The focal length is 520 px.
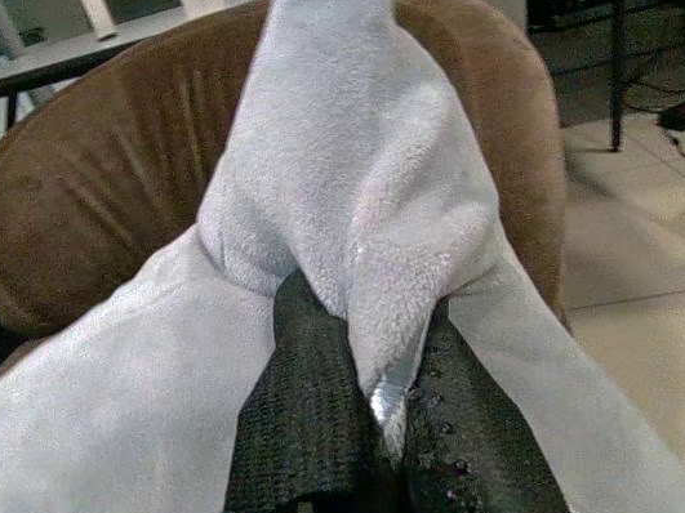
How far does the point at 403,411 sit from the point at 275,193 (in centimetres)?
4.7

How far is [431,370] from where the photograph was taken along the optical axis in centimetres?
6.6

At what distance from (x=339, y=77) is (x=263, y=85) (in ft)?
0.05

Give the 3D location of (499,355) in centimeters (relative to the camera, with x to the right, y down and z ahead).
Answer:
(3.0, 1.9, 10.2)

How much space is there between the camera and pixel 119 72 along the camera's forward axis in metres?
0.85

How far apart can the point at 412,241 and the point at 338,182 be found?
0.02 metres

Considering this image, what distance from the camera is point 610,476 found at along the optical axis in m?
0.10

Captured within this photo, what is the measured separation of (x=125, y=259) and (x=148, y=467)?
0.83m

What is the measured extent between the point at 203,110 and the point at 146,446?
2.604 ft

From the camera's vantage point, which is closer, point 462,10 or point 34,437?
point 34,437

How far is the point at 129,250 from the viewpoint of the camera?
2.789ft

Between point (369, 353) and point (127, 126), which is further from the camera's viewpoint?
point (127, 126)

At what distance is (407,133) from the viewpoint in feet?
0.30

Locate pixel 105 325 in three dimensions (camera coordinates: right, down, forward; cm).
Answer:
(-5.3, 1.5, 11.4)

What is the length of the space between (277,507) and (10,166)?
89.4cm

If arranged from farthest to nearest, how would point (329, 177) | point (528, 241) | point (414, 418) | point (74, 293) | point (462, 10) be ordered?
1. point (74, 293)
2. point (462, 10)
3. point (528, 241)
4. point (329, 177)
5. point (414, 418)

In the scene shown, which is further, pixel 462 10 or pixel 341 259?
pixel 462 10

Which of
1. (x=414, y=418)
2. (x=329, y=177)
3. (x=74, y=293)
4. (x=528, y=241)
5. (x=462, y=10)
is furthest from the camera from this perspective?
(x=74, y=293)

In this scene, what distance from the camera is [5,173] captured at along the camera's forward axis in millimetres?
771

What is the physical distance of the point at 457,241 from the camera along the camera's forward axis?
0.275 ft

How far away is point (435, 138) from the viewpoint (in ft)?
0.31

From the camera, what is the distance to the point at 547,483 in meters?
0.06

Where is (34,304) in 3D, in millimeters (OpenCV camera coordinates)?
(-475, 74, 777)
